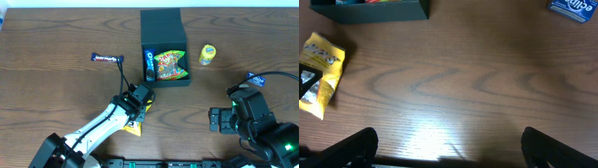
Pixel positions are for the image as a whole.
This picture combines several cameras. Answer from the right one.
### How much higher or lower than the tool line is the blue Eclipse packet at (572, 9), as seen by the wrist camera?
Up by 81 mm

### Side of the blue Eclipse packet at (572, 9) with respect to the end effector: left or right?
Right

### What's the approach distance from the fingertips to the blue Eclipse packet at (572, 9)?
247 mm

